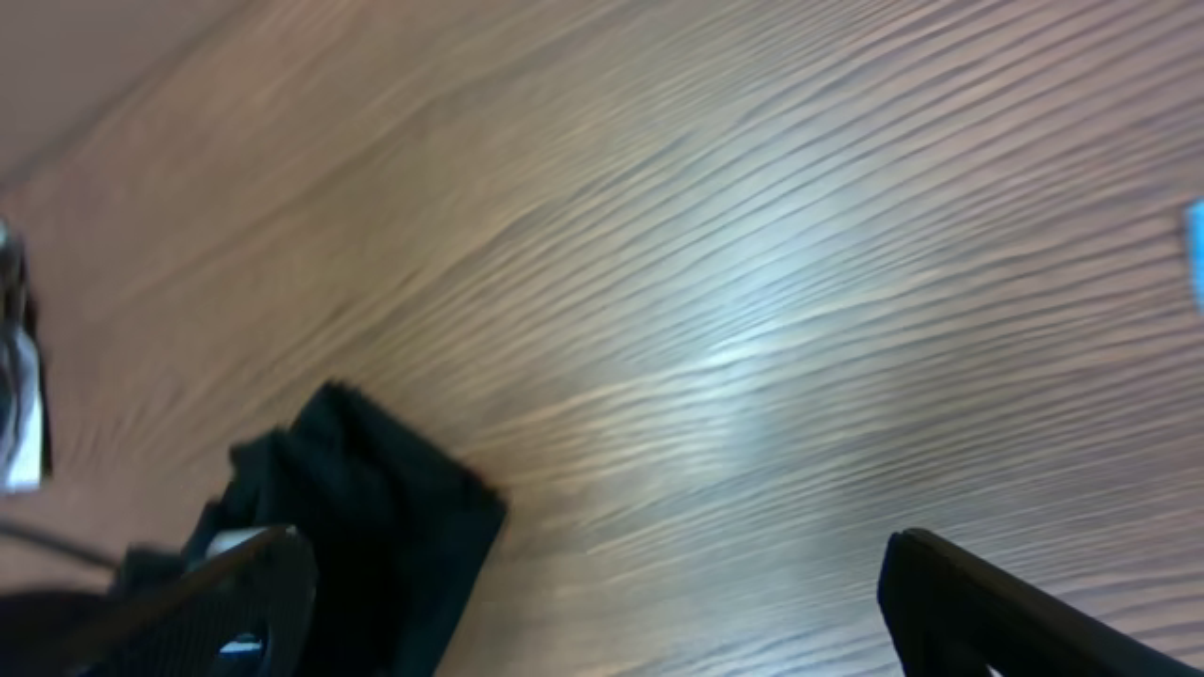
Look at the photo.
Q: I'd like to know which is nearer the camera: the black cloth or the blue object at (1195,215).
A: blue object
